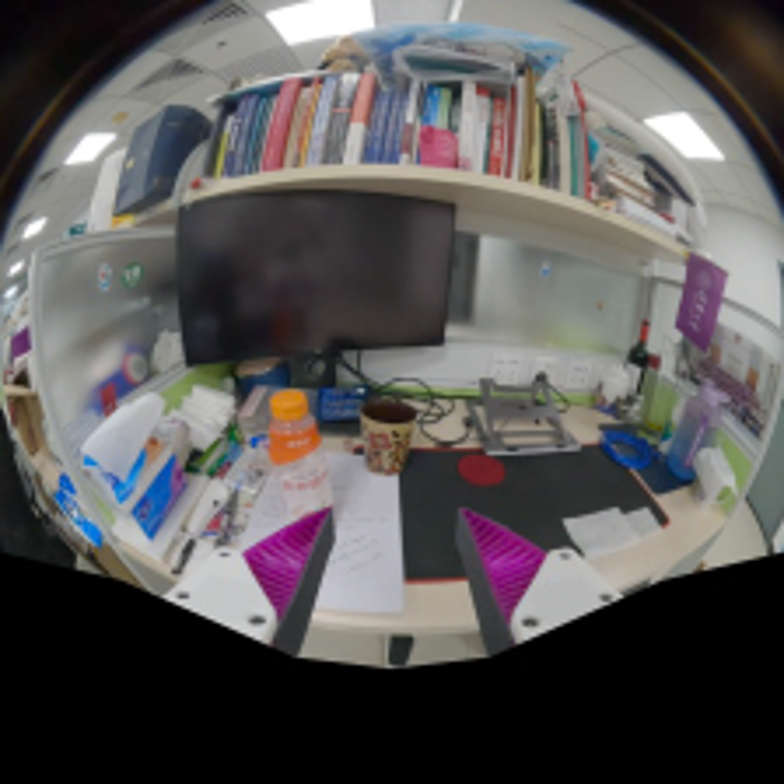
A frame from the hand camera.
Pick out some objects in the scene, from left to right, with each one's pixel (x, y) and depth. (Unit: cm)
1. black monitor: [292, 271]; 51.2 cm
2. white paper sheet: [365, 561]; 33.3 cm
3. patterned cup: [386, 425]; 43.9 cm
4. red round coaster: [481, 470]; 51.3 cm
5. black desk mat: [537, 495]; 45.0 cm
6. blue cable coil: [610, 439]; 59.2 cm
7. dark wine bottle: [638, 358]; 65.3 cm

